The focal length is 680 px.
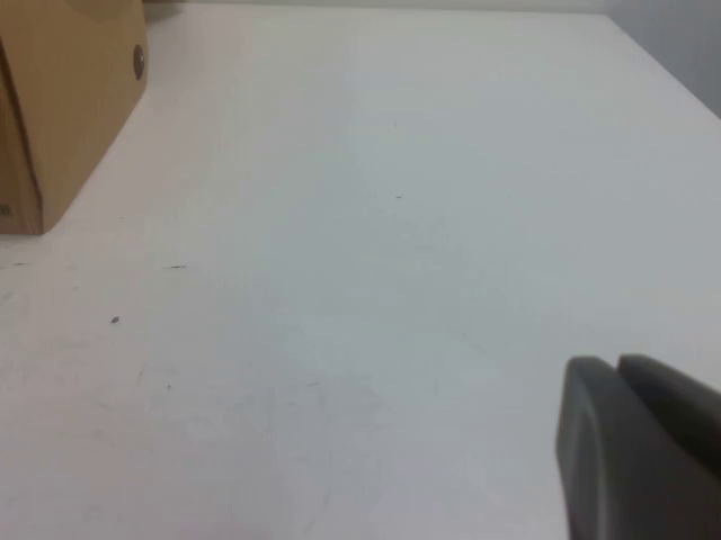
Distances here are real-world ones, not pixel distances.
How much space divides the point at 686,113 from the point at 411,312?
34.8cm

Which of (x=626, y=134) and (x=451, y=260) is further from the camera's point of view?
(x=626, y=134)

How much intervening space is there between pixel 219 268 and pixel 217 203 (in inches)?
2.53

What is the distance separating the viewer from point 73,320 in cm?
32.0

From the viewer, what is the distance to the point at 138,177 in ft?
1.390

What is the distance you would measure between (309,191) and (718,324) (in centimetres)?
23.7

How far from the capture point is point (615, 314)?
34.4cm

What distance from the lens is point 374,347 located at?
31.5 centimetres

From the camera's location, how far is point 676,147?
49.4cm

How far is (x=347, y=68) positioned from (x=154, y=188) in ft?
0.786

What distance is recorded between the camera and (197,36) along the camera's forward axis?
0.622 m

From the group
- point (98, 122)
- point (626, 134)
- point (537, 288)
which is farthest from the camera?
point (626, 134)

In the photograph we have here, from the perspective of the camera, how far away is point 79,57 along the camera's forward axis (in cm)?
39.0

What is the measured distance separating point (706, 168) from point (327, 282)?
0.970 feet

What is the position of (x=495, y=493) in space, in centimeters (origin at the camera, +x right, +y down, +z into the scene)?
(5.4, 8.1, 25.7)

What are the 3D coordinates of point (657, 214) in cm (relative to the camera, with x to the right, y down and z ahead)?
(18.9, -3.9, 42.1)

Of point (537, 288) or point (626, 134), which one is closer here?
point (537, 288)

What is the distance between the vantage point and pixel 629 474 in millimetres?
71

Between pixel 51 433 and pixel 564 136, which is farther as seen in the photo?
pixel 564 136

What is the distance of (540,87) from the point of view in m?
0.570

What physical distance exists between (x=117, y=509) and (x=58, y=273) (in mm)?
148

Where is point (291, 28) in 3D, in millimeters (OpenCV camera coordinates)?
(-57, -238, 651)

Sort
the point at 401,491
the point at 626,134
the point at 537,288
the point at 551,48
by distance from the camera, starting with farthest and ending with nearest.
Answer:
the point at 551,48
the point at 626,134
the point at 537,288
the point at 401,491
